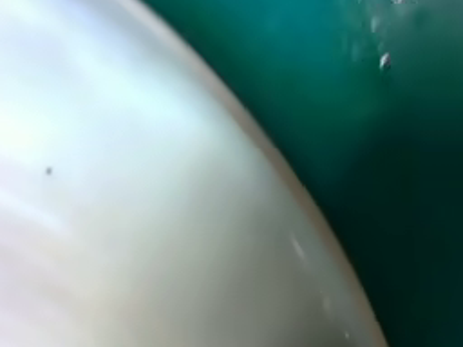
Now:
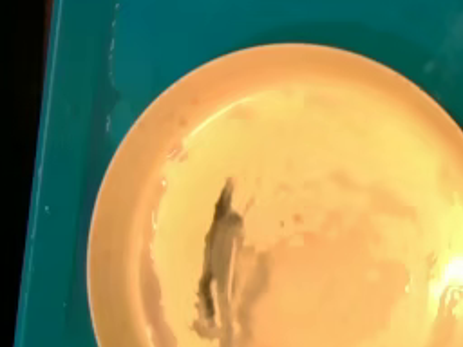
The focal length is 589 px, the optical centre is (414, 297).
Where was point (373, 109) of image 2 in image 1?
out of view
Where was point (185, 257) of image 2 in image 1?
out of view
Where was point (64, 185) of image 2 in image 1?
out of view
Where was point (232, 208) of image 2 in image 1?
out of view
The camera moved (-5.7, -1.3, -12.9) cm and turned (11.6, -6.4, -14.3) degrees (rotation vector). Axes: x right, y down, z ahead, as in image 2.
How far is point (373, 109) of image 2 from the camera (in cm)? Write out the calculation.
Match in image 1: out of view, so can't triangulate
Depth by eye ~ 23.4 cm
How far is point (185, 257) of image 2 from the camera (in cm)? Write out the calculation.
Match in image 1: out of view, so can't triangulate
Depth by eye ~ 26.5 cm
